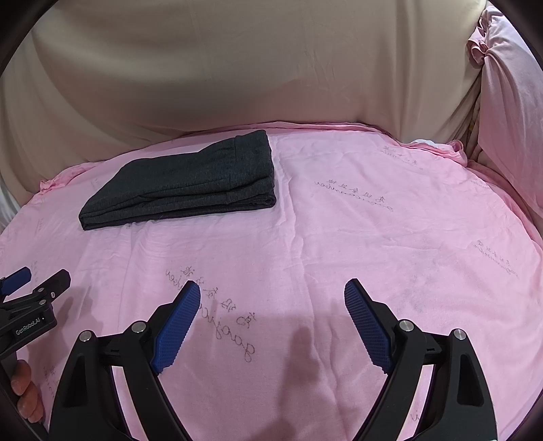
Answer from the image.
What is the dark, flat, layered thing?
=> A folded dark cloth.
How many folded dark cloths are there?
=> Just one.
What depth does the camera see pixel 122,312 at? Tell me briefly.
=> 7.9 inches from the camera.
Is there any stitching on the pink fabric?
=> Yes, the pink fabric has stitched patterns on it.
Does the pink sheet at 373,237 lie beyond 5 inches of the camera?
=> Yep.
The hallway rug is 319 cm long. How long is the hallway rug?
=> 319 cm.
